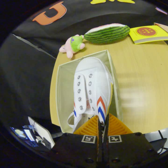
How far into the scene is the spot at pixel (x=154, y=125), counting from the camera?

16.1cm

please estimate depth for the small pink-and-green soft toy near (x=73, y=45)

44.5cm

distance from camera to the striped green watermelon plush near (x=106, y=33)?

31.6cm

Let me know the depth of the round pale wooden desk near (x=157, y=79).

21.9cm

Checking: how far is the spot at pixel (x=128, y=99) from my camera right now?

26.7cm

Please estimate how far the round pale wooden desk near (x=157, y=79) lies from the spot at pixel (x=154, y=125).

25.0cm

